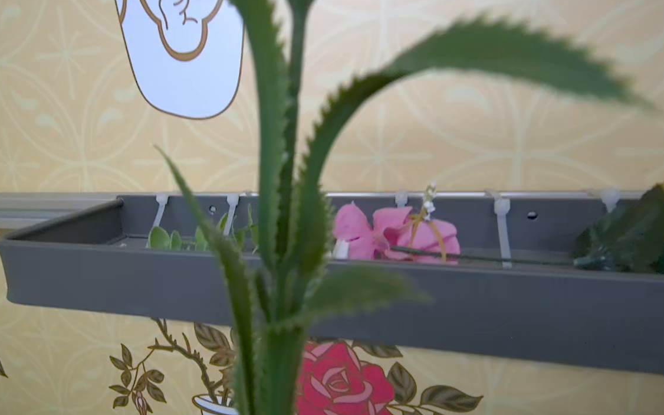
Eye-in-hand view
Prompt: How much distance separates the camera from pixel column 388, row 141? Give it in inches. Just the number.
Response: 12.5

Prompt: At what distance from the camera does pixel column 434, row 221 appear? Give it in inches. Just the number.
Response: 8.6

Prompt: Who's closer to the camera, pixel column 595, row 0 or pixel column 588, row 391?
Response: pixel column 595, row 0

